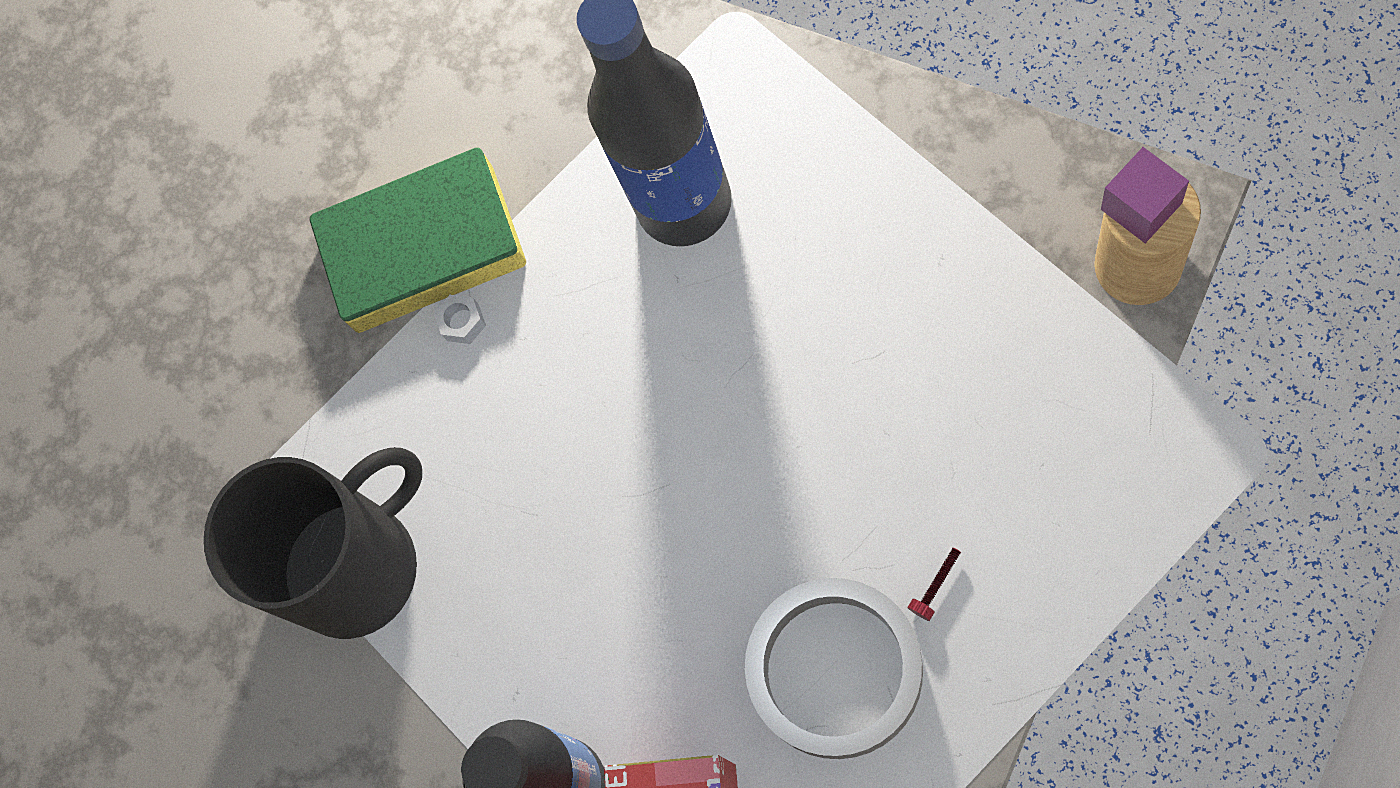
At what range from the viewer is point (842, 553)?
967 mm

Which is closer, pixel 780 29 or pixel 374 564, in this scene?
pixel 374 564

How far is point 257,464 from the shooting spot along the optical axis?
2.999ft

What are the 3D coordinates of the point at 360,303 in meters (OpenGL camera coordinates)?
(-0.204, 0.054, -1.024)

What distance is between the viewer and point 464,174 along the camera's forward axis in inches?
40.87

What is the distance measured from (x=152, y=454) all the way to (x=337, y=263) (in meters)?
0.166

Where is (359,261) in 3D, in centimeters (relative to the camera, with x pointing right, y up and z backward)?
(-20.6, 8.0, -103.2)

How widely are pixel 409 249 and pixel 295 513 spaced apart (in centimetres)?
17.2

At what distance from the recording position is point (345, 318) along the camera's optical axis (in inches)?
40.31

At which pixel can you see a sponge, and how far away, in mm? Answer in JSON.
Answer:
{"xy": [417, 240], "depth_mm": 1030}

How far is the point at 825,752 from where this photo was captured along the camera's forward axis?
2.998 ft

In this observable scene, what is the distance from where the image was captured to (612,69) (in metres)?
0.845

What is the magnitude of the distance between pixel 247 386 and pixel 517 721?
31.5cm

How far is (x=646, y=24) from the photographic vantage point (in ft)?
3.546

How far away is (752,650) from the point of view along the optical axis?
935 mm

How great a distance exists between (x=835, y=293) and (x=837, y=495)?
0.123 meters

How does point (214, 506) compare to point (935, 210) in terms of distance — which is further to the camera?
point (935, 210)
